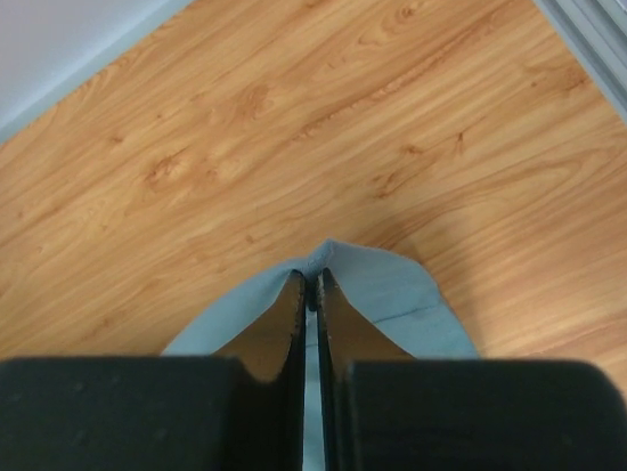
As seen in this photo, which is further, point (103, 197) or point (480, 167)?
point (103, 197)

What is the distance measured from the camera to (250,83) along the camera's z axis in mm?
419

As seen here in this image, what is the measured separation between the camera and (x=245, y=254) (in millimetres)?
397

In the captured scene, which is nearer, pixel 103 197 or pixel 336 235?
pixel 336 235

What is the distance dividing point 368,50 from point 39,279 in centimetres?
41.4

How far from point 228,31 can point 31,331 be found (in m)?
0.376

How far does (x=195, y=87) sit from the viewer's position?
1.441 ft

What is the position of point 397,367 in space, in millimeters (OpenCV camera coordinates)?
(7, 10, 35)

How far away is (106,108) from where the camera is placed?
18.68 inches

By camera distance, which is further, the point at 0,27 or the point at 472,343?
the point at 0,27

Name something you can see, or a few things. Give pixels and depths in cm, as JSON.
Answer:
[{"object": "frame rail", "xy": [595, 31], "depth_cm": 33.0}]

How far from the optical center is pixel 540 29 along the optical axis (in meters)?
0.338

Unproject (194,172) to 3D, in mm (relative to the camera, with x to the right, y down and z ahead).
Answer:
(-115, -61, 427)

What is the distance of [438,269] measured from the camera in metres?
0.342

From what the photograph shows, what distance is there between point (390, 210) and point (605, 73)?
19.1 centimetres

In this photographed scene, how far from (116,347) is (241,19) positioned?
0.344 metres

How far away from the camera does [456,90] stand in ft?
1.161

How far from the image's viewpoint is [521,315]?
319 mm
